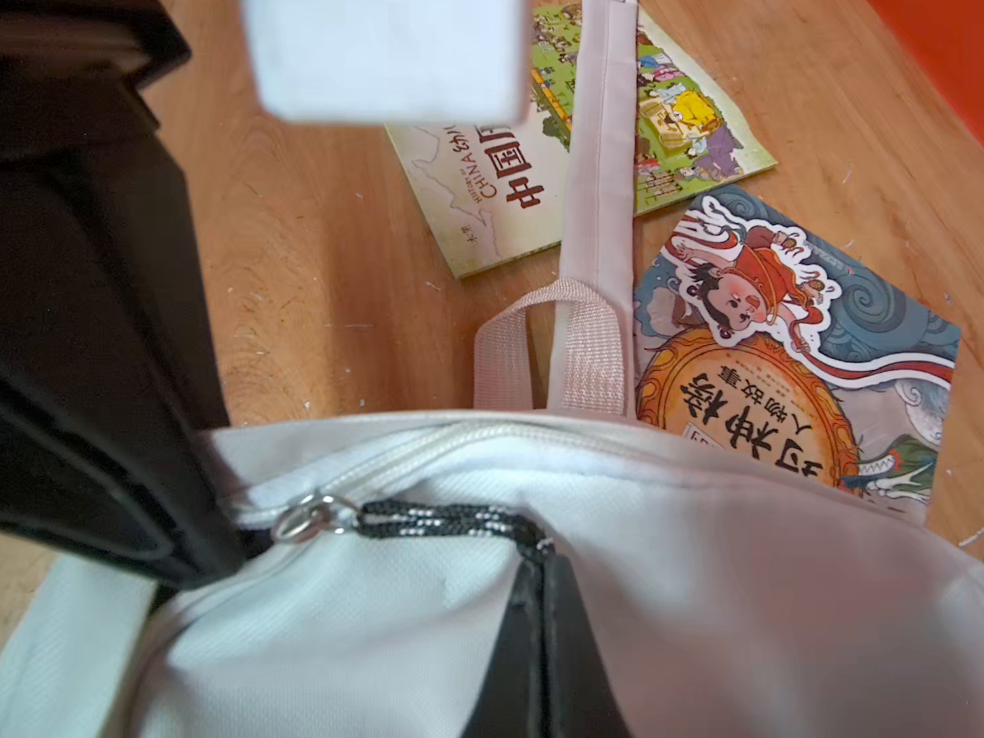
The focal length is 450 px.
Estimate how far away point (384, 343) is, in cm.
21.2
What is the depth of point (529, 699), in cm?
6.1
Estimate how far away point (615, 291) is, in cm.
23.5
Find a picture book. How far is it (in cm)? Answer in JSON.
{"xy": [792, 359], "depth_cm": 24.1}
